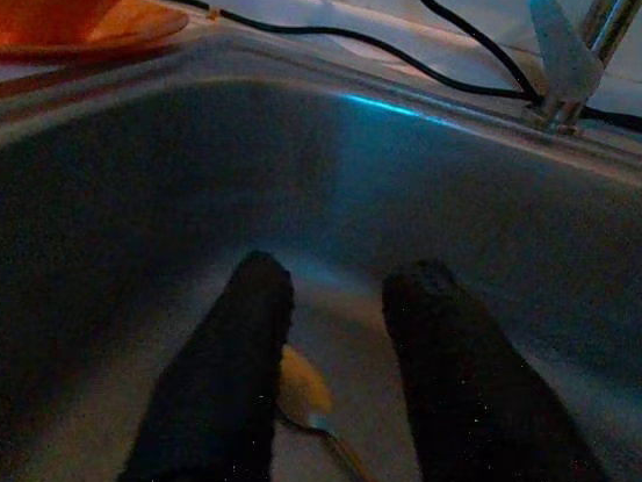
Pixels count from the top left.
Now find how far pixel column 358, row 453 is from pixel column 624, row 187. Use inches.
9.4 in

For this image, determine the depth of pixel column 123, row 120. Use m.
0.234 m

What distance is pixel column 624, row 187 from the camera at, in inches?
11.7 in

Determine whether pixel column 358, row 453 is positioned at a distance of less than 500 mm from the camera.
yes

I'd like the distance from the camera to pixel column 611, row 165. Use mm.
303 mm

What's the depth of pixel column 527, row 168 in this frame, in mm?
311 mm

